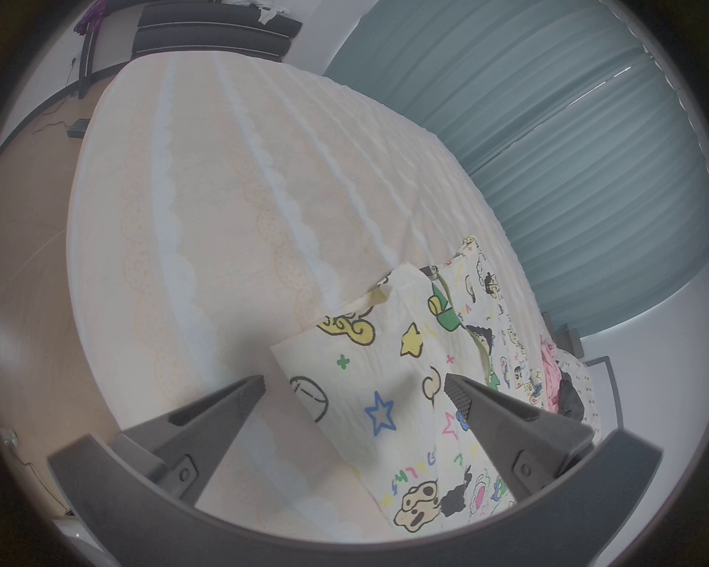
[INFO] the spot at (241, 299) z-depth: 90 millimetres
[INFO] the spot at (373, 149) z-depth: 262 millimetres
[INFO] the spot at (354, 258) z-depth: 143 millimetres
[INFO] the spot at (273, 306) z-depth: 97 millimetres
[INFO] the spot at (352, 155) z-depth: 212 millimetres
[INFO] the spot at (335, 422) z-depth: 91 millimetres
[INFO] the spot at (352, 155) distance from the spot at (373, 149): 78 millimetres
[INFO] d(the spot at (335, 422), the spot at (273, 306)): 73 millimetres
